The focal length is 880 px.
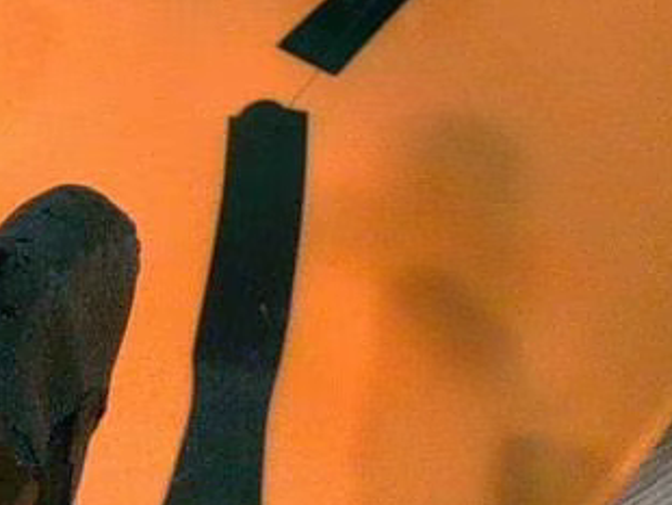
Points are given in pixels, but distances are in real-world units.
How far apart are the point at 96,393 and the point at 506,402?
0.086 m

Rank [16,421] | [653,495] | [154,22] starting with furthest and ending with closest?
[154,22]
[653,495]
[16,421]

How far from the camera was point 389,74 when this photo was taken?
0.199m

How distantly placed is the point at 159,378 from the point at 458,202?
0.224 feet

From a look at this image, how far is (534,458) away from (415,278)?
0.135 feet

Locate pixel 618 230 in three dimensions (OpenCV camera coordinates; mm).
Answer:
(55, -4, 169)

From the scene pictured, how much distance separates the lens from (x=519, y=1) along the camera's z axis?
0.670ft

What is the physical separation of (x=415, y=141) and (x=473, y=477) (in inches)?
2.89

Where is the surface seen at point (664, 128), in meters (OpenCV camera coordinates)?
(0.068, -0.026, 0.178)

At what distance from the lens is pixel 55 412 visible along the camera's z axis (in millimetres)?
79

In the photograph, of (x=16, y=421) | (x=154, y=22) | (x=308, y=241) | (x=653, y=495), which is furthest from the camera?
(x=154, y=22)

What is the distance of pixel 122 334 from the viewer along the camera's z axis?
9.8 centimetres

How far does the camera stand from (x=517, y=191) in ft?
0.589

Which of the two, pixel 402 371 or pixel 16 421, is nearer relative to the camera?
pixel 16 421

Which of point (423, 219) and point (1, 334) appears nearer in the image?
point (1, 334)

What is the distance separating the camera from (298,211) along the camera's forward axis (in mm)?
183

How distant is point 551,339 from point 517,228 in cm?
2.5

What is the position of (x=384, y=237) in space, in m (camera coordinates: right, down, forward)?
(0.010, -0.003, 0.178)

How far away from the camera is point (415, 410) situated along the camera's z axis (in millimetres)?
159

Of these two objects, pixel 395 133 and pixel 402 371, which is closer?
pixel 402 371

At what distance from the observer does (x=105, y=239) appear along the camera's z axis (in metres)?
0.093

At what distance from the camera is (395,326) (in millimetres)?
168

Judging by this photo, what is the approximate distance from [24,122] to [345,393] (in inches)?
3.92
